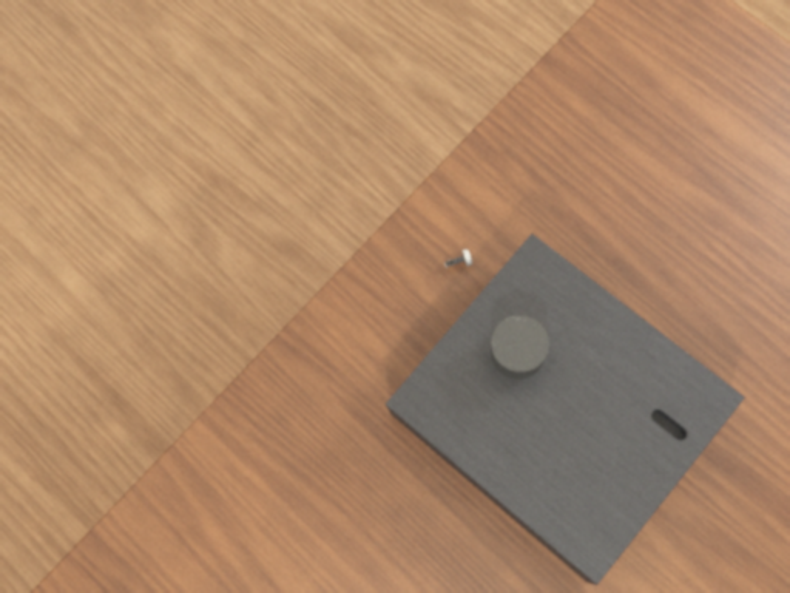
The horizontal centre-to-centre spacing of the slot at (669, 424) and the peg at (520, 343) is 13 cm.
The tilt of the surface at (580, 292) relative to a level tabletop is 0 degrees.
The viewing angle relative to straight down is 15 degrees.
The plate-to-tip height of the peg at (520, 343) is 3 cm.
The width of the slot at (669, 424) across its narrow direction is 1 cm.
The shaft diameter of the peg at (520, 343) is 4 cm.
